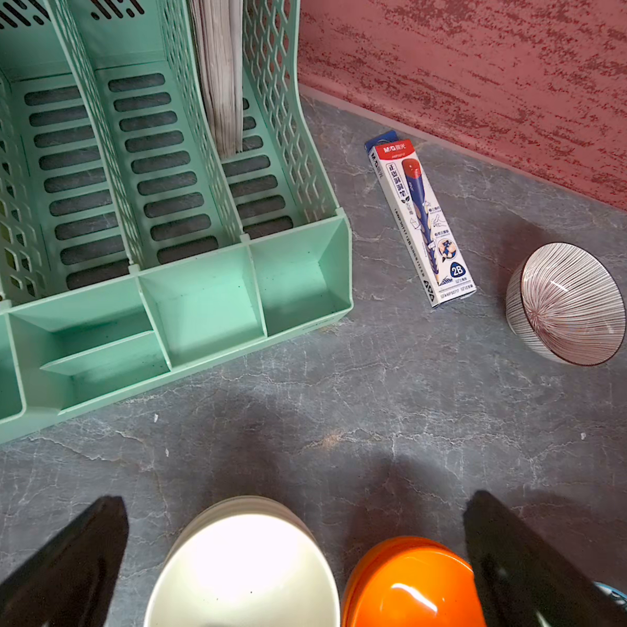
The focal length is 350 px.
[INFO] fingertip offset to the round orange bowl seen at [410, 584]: Right by 8.8 cm, down by 20.6 cm and forward by 8.8 cm.
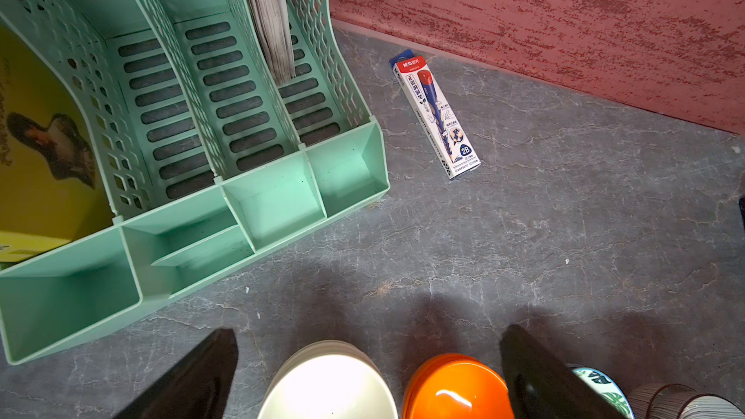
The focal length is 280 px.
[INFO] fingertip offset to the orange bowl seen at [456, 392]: Right by 9.1 cm, down by 21.9 cm and forward by 9.9 cm.
